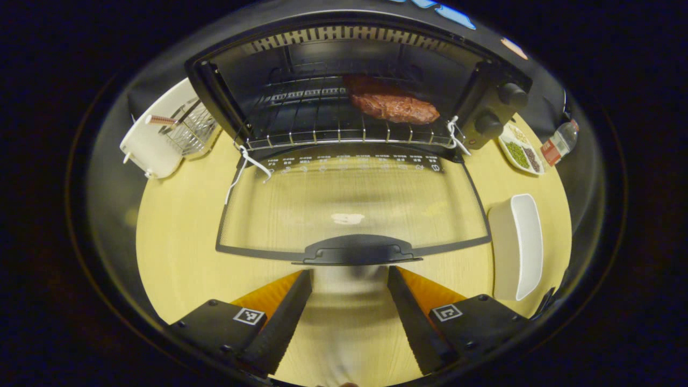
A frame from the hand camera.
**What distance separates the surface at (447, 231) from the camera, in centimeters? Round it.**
About 17 centimeters

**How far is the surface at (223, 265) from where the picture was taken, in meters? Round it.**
About 0.16 meters

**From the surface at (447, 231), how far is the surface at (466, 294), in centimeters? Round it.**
About 10 centimeters

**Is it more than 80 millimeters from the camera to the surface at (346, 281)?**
Yes

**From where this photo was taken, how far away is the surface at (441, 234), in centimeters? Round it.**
About 17 centimeters

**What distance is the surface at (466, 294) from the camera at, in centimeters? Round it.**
About 13 centimeters

